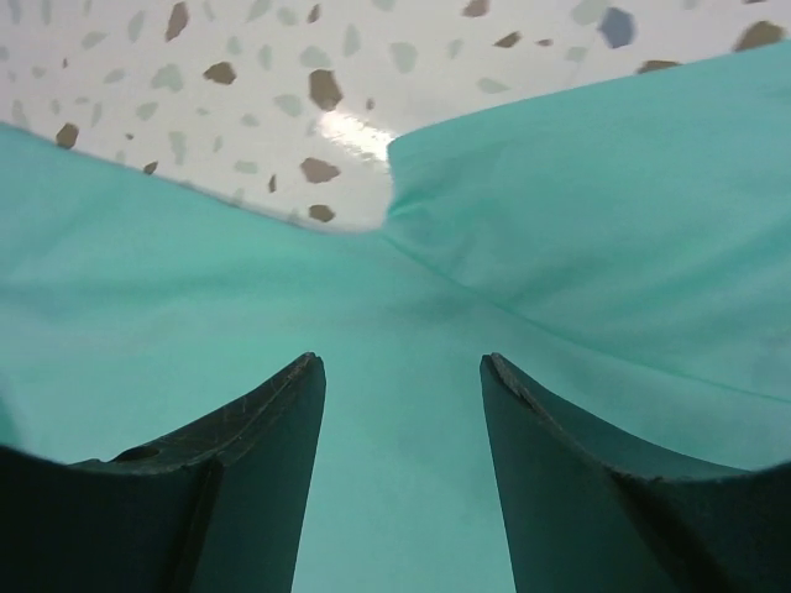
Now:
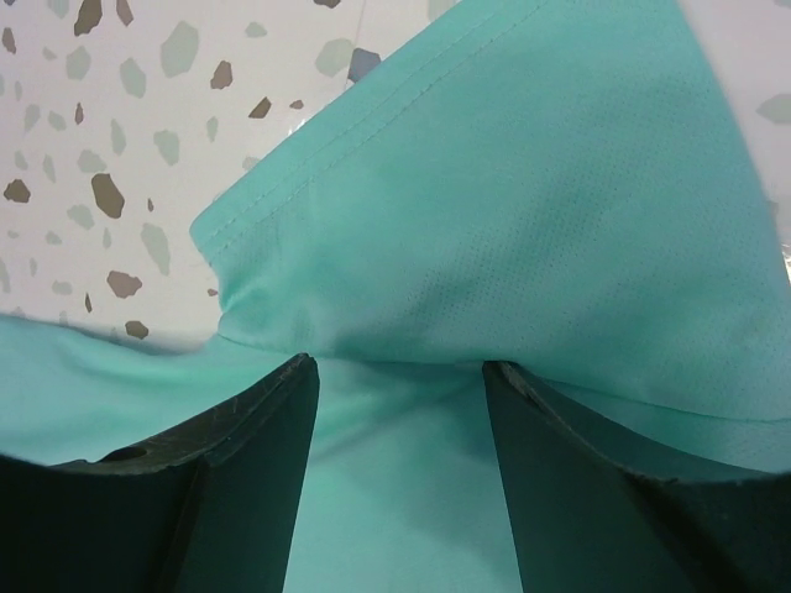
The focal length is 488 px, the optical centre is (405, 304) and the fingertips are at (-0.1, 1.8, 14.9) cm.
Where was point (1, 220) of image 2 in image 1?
[194, 97]
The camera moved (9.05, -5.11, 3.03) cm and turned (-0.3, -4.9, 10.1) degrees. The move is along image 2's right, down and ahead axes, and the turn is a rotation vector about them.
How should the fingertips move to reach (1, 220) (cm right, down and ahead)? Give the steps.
In image 1: (194, 97)
Lens distortion: small
Without the rotation = (194, 97) rotated by (0.3, 4.9, -10.1) degrees = (210, 137)
Disparity in x = 210 − 1 = 209 px
Pixels from centre = 210 − 405 = -195 px
Depth = (focal length × move right − pixels from centre × move ahead) / disparity = (488 × 9.05 − (-195) × 3.03) / 209 = (4416.4 − (-590.85)) / 209 = 5007.25 / 209 = 24.0 cm
Right of the camera ≈ -20.2 cm
Down from the camera ≈ -4.2 cm
Offset = (right, down, depth) − fingertips = (-20.2, -4.2, 24.0) − (-0.1, 1.8, 14.9) = (-20.1, -6.0, 9.1) cm
If I closed now, would that point be between the fingertips? no
